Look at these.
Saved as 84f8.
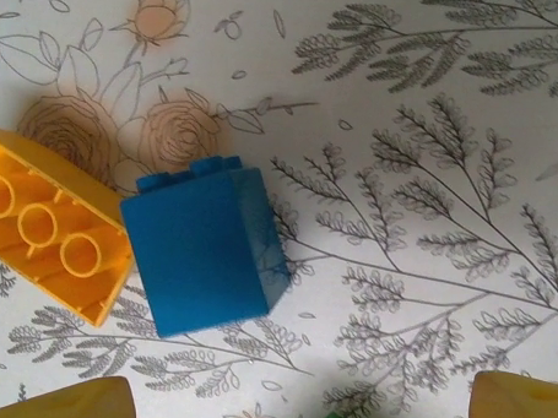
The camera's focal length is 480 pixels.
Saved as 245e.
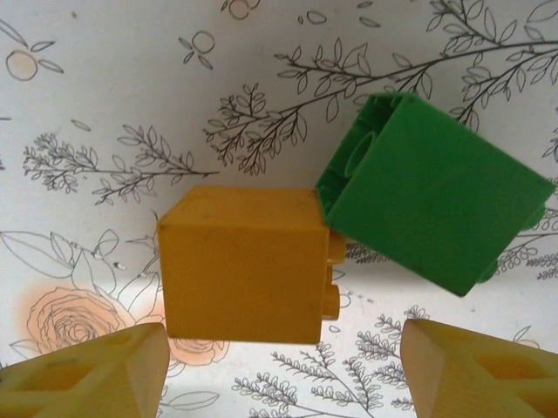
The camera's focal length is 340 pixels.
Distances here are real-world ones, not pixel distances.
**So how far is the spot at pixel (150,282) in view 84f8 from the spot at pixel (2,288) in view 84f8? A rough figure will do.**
3 inches

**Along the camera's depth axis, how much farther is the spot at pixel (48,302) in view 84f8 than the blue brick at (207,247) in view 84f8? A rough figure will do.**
2 inches

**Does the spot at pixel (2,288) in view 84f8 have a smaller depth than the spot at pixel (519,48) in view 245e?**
no

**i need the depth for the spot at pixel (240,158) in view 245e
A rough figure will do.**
4 inches

